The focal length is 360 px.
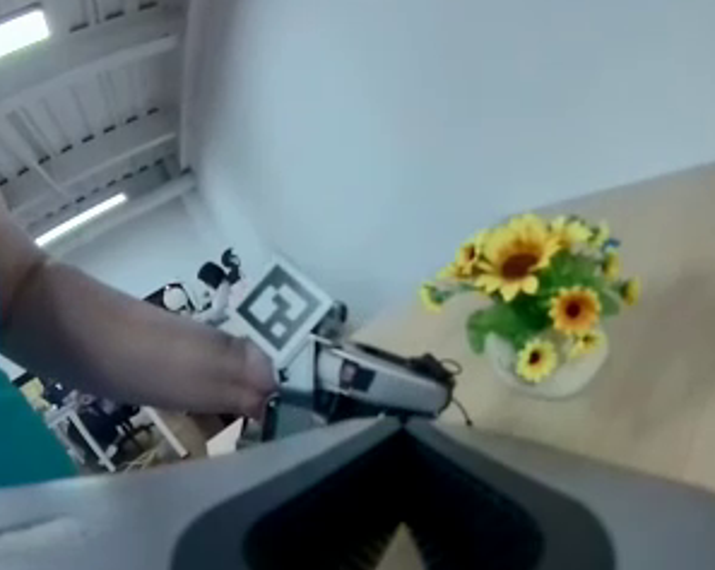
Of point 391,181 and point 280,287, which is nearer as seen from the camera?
point 280,287

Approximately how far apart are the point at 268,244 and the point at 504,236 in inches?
127.20

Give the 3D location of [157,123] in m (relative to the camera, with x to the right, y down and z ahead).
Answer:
(-2.277, -1.754, 3.642)

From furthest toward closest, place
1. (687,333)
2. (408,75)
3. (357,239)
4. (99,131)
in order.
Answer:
1. (99,131)
2. (357,239)
3. (408,75)
4. (687,333)

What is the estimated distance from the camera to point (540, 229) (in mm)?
291

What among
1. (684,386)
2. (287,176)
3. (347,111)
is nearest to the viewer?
(684,386)

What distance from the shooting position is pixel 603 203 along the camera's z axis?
68.3 centimetres

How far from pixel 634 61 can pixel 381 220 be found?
1.222 m

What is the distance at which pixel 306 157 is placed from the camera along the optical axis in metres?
1.896

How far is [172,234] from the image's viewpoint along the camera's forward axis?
4767 millimetres

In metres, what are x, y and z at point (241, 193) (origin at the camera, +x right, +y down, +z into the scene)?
(-1.061, -0.818, 3.207)

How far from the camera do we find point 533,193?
0.941 m

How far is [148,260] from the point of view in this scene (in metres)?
4.625

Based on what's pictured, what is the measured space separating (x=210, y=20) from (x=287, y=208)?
134.1 centimetres

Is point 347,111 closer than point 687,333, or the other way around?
point 687,333

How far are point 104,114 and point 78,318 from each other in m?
3.953

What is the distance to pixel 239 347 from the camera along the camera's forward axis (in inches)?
12.50

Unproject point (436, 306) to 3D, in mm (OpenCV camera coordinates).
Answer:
(74, 21, 335)

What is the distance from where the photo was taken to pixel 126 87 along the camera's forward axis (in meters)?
2.861

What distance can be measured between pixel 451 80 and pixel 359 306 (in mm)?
1717

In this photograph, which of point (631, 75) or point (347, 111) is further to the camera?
point (347, 111)

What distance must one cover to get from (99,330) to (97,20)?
287.3 cm

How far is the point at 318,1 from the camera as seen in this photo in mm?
1161
